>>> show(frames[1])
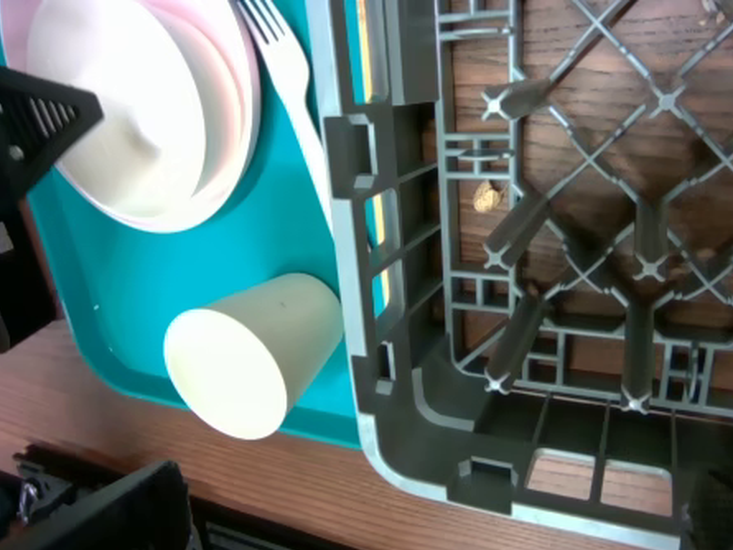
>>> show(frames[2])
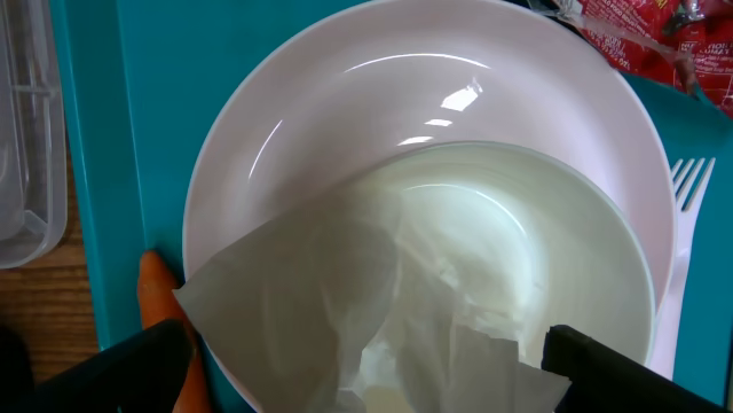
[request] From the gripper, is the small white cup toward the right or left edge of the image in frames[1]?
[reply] left
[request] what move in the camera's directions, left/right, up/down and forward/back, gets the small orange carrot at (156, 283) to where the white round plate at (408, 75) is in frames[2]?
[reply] right 3.9 inches, then up 3.2 inches, then back 0.3 inches
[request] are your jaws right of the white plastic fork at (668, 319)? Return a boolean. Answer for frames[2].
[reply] false
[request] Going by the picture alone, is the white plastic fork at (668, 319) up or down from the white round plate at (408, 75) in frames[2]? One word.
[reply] down
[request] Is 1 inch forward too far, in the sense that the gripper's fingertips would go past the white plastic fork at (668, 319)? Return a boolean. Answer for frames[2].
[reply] false
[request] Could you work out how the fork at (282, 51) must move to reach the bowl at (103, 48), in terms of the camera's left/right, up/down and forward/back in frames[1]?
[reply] left 4.2 inches, then up 0.4 inches, then forward 0.7 inches
